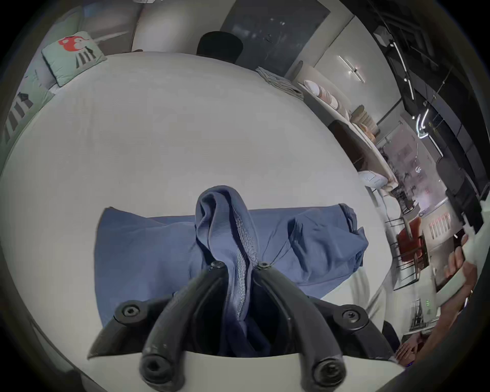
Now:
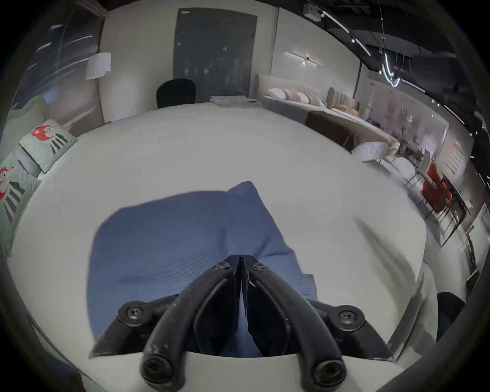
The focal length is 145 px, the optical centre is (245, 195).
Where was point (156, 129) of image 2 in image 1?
[213, 82]
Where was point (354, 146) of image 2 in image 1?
[361, 170]
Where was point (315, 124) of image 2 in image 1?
[336, 133]
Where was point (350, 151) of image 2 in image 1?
[357, 172]
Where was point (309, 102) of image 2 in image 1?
[337, 109]
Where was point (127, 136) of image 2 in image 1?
[178, 75]
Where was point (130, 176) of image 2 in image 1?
[203, 129]
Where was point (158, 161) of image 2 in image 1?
[232, 125]
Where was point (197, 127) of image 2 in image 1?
[256, 101]
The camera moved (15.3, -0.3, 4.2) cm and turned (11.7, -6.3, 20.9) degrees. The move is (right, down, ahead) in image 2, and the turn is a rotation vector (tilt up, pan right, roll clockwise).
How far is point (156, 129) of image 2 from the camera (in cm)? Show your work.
Match in image 1: (213, 82)
Lens distortion: too large to triangulate
Depth by eye ~ 44.9 cm
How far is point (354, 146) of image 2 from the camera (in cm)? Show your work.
Match in image 1: (361, 170)
Lens distortion: too large to triangulate
Depth by eye ~ 113.5 cm
